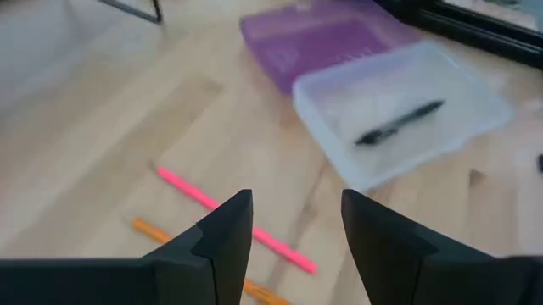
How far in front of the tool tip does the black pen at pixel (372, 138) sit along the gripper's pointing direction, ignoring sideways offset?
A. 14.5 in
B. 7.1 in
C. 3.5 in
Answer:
B
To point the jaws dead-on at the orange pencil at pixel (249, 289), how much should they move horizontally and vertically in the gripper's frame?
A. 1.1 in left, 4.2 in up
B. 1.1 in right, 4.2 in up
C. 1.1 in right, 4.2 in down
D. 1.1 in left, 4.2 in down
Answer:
D
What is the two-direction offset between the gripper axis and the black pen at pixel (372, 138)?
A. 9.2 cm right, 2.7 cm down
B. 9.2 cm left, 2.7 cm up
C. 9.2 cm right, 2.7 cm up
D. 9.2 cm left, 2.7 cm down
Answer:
A
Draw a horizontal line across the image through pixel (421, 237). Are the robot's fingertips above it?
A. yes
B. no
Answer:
A
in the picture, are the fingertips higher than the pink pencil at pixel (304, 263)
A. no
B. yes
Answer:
B
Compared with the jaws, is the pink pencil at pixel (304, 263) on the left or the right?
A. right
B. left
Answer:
A
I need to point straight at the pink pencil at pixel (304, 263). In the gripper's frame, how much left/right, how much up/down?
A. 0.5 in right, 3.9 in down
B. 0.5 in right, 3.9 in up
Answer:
A
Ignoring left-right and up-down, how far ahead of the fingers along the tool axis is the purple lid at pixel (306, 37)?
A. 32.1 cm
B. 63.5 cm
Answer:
A
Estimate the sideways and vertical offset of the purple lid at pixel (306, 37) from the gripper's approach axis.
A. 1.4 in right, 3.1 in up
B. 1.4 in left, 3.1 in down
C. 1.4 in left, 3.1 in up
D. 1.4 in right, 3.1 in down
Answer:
A
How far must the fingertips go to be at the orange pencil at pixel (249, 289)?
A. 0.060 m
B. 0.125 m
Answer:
B
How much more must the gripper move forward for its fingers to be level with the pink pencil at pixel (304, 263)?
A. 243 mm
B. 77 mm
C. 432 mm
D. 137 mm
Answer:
B
